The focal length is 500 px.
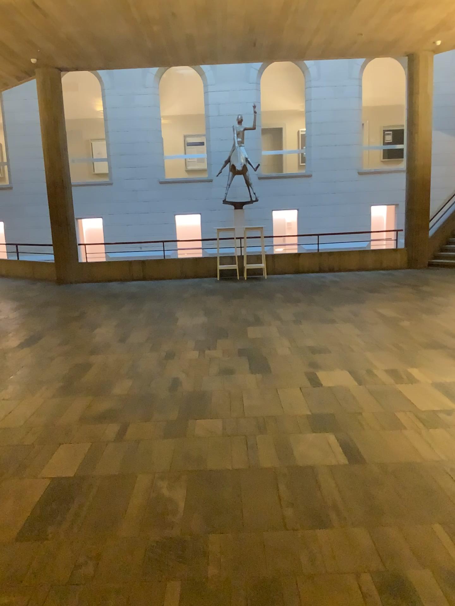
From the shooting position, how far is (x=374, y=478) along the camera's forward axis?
2867 millimetres

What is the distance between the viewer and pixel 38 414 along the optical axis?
12.9ft

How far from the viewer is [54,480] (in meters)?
2.96

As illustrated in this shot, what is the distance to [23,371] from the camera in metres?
4.94

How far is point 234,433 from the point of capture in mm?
3525

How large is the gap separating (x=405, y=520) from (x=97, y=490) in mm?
1654

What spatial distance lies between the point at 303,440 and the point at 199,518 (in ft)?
3.45

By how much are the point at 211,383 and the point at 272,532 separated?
7.19 ft

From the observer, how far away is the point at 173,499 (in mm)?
2734

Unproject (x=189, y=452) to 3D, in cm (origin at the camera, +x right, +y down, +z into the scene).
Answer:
(-24, 101, 327)

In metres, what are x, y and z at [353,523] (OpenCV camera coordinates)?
(0.62, 1.12, 2.47)

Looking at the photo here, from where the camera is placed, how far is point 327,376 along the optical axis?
458cm

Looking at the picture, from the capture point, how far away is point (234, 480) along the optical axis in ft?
9.51

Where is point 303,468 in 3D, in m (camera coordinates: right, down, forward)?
(0.46, 1.03, 3.00)

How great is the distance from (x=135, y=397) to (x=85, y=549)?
1923 mm

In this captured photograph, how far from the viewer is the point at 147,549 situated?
2.34 metres
